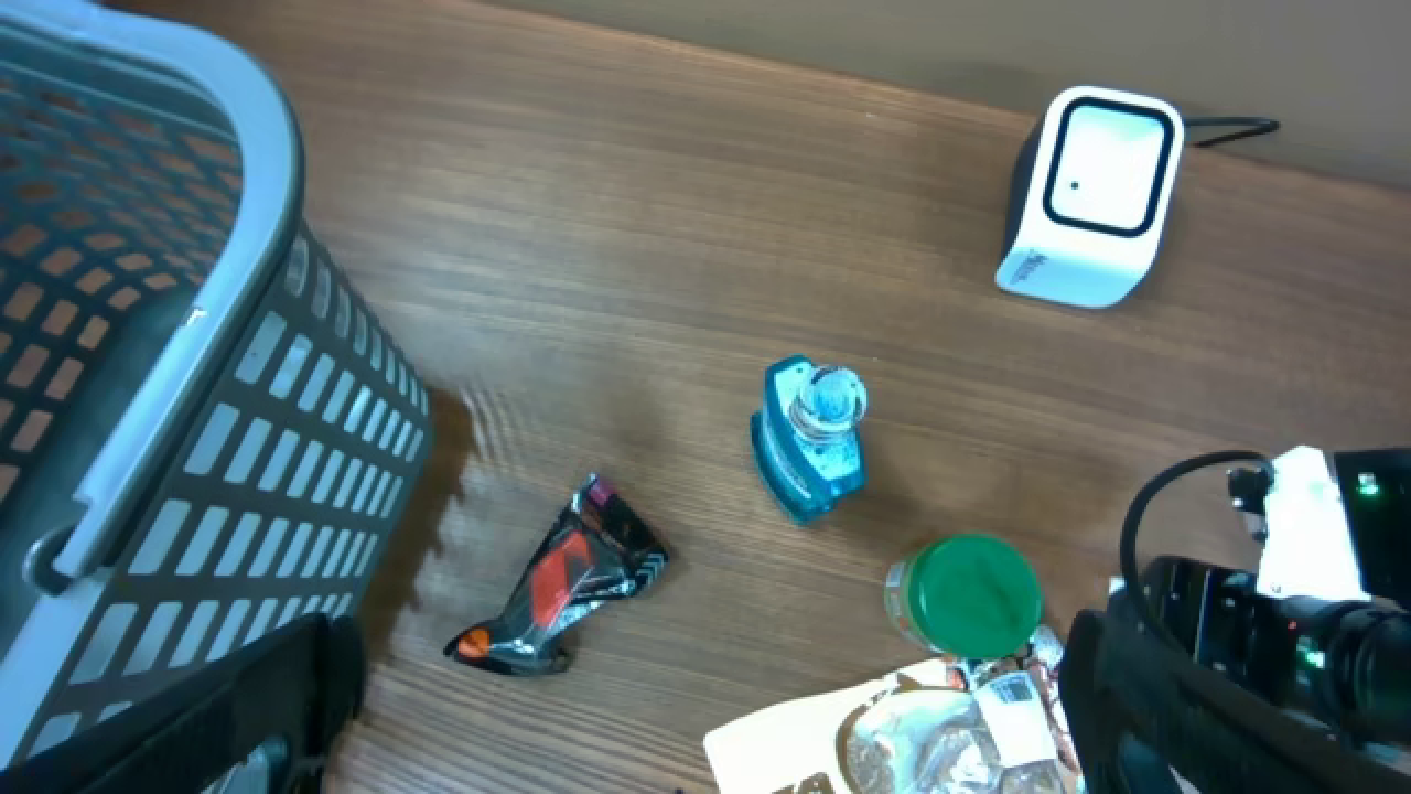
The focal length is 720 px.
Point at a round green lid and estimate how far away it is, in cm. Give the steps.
Position in the image: (973, 592)
Endpoints: (907, 596), (1041, 596)
Size in pixels = 1041 - 907 = 134 px
Actual size ≈ 7.1 cm
Distance = focal length × actual size / size in pixels = 720 × 7.1 / 134 = 38.1 cm
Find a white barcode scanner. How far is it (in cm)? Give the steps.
Position in the image: (1099, 155)
Endpoints: (1066, 302), (1113, 91)
Size in pixels = √((1113 - 1066)² + (302 - 91)²) = 216 px
Actual size ≈ 13.9 cm
Distance = focal length × actual size / size in pixels = 720 × 13.9 / 216 = 46.3 cm
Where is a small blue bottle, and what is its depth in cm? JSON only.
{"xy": [805, 440], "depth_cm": 34.1}
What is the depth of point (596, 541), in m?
0.460
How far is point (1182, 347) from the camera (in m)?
0.510
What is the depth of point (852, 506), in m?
0.479
